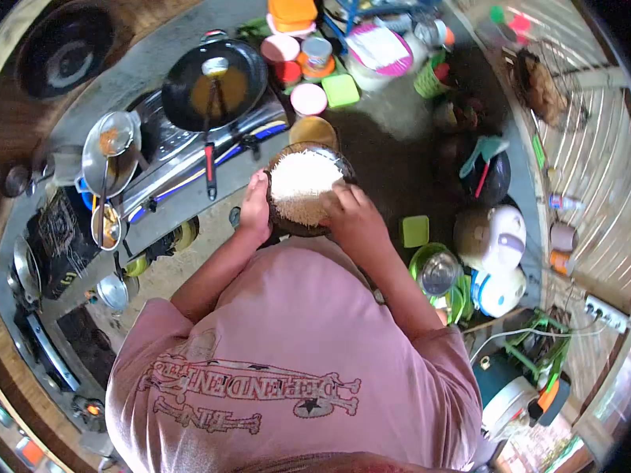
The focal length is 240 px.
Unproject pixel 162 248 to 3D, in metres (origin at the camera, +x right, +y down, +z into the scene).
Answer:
(-0.864, 0.059, 1.174)

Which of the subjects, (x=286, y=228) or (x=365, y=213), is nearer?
(x=365, y=213)

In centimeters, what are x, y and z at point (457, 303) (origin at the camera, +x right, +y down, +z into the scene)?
(62.0, 28.1, 89.2)

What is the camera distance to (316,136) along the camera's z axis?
2.308 ft

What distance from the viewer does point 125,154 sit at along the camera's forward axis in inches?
23.04

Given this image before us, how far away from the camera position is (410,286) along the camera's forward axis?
0.434 meters

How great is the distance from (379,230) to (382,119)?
0.617m

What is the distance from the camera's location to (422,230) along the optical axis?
821 mm

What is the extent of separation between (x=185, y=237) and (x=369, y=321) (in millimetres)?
1334

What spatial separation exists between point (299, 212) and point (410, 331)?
0.322m

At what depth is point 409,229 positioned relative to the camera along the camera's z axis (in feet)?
2.680

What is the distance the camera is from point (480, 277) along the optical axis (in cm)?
83.0

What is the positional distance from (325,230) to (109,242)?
0.959 meters

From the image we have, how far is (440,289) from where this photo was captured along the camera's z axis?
0.861 metres

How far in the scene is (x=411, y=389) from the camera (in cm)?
22.1

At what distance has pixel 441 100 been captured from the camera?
809mm

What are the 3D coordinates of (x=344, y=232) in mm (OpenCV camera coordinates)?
(50, -7, 421)

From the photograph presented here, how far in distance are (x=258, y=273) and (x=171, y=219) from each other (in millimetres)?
619

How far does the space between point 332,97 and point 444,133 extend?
46.6cm
